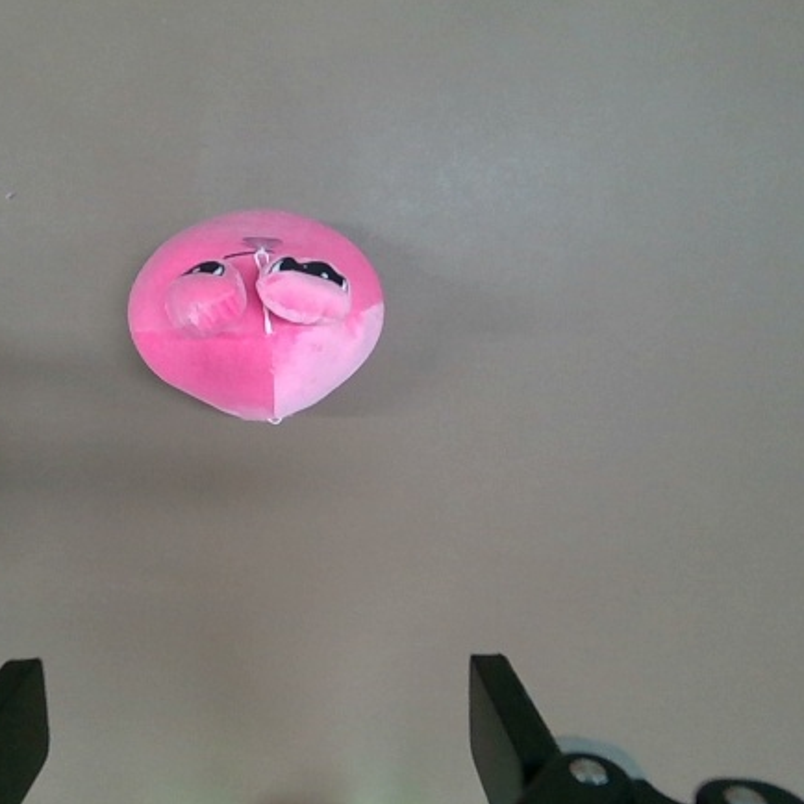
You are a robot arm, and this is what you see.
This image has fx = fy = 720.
**Question:** I'd like to know the vertical offset, gripper frame, from my fingers' line to the toy @ (254, 306). Use mm.
**Answer:** 89 mm up

**Question:** You're trying to reach the toy @ (254, 306). Move left or right?
**Answer:** left

**Question:** Along the gripper's forward direction, how far do the fingertips have left to the toy @ (254, 306) (mm)?
**Answer:** 296 mm

